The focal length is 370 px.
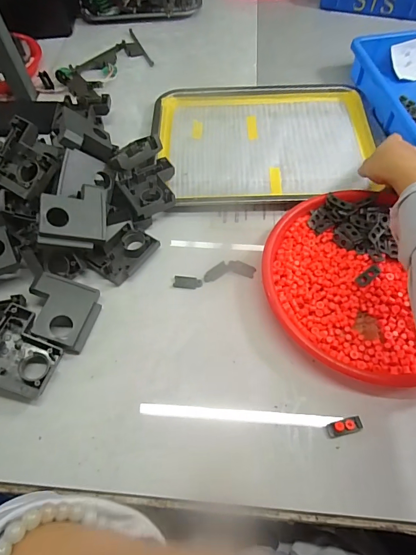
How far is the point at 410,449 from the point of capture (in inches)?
13.97

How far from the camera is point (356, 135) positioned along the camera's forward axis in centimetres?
57.8

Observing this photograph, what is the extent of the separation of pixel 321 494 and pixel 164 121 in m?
0.571

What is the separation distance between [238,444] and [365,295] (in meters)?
0.221

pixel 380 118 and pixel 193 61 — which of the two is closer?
pixel 380 118

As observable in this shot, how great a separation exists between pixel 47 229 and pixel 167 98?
1.184 ft

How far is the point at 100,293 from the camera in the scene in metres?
0.457

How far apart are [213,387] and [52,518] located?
251mm

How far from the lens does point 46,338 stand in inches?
15.86

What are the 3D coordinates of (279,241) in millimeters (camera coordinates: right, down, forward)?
(90, -46, 464)

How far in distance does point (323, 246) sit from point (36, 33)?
73.2 centimetres

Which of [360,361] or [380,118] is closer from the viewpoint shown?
[360,361]

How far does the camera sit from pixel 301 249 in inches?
18.07

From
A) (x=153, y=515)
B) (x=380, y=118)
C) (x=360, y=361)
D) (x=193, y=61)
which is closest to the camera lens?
(x=153, y=515)

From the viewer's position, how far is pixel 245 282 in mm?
459

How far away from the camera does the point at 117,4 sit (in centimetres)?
80.3

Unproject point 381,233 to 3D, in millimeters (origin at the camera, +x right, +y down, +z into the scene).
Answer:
(218, -55, 461)

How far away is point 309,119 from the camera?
24.05 inches

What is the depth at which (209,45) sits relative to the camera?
2.433 ft

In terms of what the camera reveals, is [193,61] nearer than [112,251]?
No

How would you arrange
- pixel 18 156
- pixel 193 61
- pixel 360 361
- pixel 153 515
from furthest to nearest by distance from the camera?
pixel 193 61 > pixel 18 156 > pixel 360 361 > pixel 153 515

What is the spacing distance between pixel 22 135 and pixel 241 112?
0.355 metres

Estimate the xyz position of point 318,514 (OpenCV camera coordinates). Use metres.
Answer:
(0.103, 0.223, 0.343)
